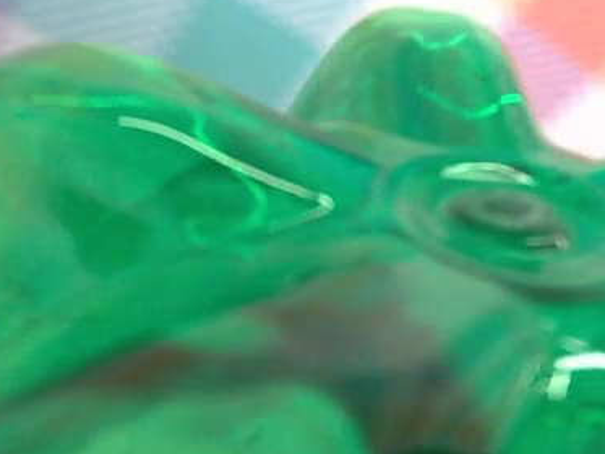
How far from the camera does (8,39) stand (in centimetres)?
41.4

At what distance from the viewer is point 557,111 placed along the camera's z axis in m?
0.48

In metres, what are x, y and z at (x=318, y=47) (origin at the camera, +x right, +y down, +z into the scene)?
(0.011, -0.117, 0.433)

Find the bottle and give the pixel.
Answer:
(477,208)

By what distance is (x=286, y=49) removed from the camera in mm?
430

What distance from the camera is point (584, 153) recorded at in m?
0.51

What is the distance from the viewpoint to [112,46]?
0.42 m

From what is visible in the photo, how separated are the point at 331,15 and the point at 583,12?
16.7 cm

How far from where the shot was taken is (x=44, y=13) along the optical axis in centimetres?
40.4

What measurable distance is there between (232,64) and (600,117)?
280 mm

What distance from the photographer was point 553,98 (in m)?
0.47

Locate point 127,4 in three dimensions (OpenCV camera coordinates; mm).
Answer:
(-105, -133, 403)

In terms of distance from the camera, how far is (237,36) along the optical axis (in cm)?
42.2
